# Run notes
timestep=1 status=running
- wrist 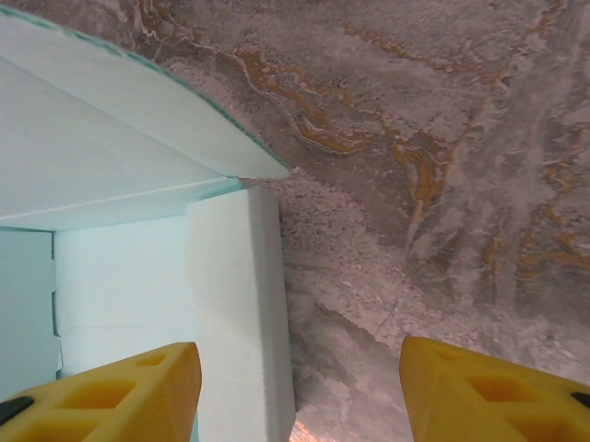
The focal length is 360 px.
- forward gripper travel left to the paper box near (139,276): 95 mm
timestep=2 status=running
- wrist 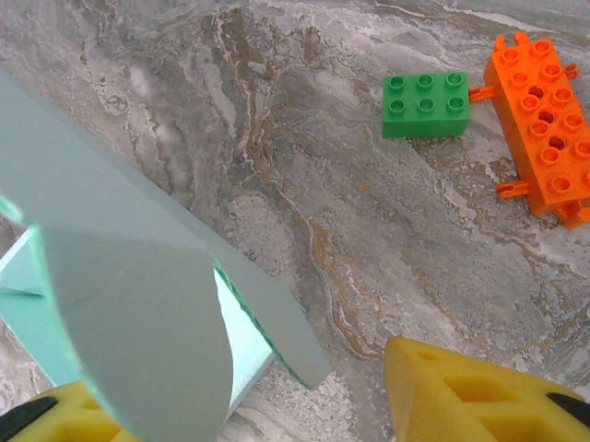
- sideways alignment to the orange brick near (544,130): Right by 130 mm
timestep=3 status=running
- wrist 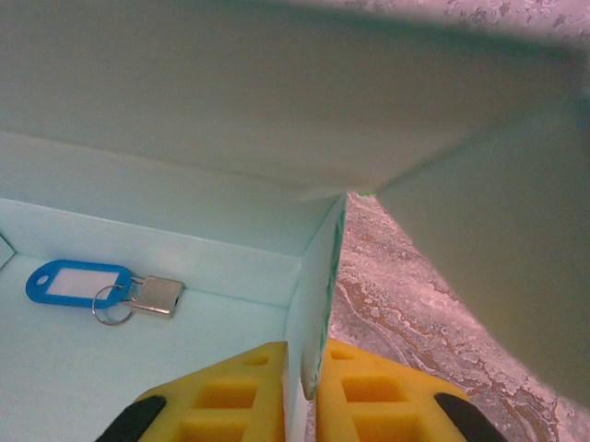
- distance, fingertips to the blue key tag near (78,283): 126 mm
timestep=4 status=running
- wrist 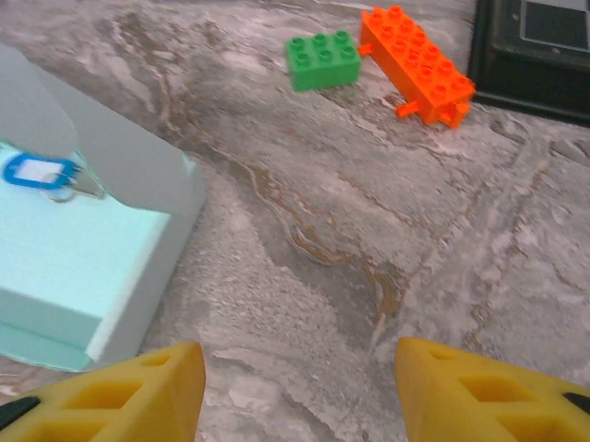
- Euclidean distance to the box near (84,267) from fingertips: 159 mm
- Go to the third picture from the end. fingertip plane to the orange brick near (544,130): 120 mm
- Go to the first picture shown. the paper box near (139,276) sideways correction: Left by 87 mm
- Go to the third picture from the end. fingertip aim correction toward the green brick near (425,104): Right by 74 mm, up by 45 mm
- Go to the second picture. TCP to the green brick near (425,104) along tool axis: 146 mm
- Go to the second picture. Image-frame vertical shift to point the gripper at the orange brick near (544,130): Up
